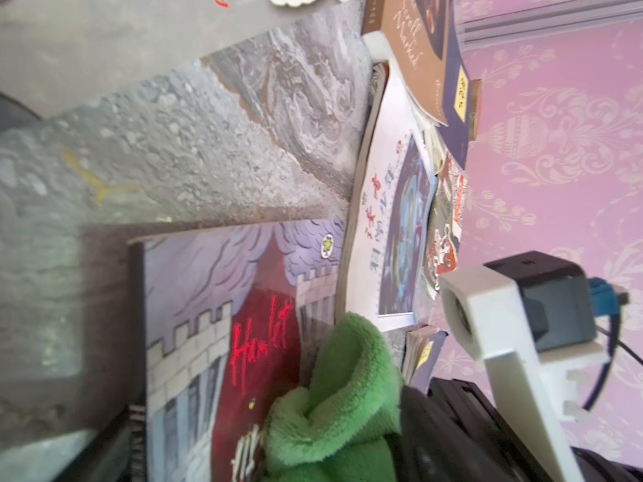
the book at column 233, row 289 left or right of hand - Left
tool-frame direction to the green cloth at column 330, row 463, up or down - Down
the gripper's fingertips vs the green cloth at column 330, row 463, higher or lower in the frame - Higher
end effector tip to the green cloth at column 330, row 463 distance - 0.071 meters
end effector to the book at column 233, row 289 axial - 0.033 meters
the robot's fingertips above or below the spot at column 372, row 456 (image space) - Above
